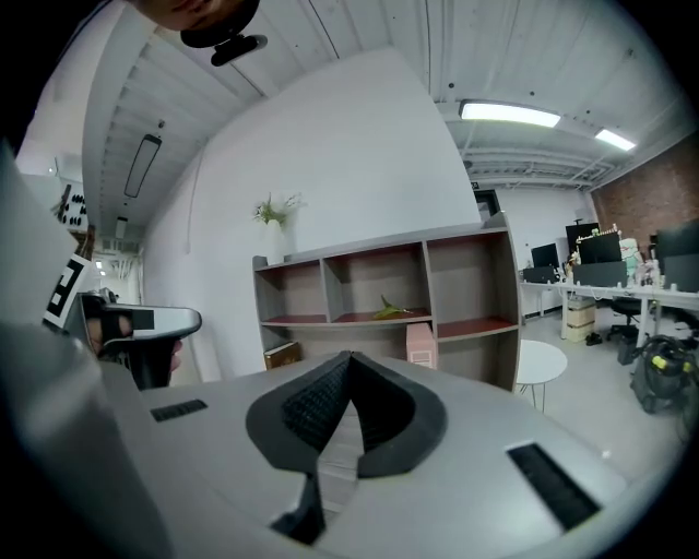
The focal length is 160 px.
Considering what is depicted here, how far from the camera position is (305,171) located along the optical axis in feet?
2.27

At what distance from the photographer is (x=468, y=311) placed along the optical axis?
49.0 centimetres

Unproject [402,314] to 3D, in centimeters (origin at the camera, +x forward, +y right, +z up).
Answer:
(47.0, 14.1, -12.3)

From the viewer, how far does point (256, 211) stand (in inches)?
24.54

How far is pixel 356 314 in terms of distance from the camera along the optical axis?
56.7 cm

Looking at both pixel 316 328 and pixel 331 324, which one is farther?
pixel 316 328

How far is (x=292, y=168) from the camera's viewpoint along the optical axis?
715 millimetres

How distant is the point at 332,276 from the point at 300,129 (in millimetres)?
858

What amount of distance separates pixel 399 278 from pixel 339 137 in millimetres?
710

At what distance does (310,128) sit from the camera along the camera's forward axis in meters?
0.69

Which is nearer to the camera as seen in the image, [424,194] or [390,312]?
[390,312]

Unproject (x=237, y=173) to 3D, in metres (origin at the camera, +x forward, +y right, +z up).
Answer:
(0.855, -0.784, 0.671)

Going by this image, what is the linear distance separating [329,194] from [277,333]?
636mm

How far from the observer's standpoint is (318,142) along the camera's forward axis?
0.68 meters

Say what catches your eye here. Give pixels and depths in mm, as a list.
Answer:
- shelf (382, 284): 577 mm
- pink book (422, 344): 307 mm

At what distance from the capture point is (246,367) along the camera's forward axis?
80.3 cm

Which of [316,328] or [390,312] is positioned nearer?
[390,312]

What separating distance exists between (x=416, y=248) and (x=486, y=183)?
3410mm
